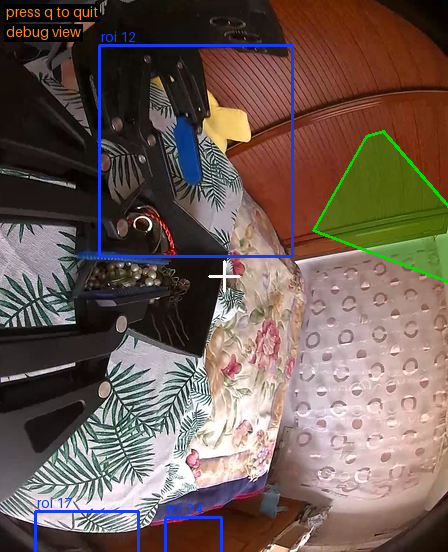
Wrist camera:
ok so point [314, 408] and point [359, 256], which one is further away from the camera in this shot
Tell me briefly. The farther one is point [359, 256].
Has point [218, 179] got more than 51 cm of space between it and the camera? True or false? false
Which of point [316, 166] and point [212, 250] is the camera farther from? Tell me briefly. That would be point [316, 166].
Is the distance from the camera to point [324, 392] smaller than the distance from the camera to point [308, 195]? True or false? false
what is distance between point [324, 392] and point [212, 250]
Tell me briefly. Looks like 183.6 cm.
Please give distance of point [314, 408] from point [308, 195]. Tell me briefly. 165.9 cm
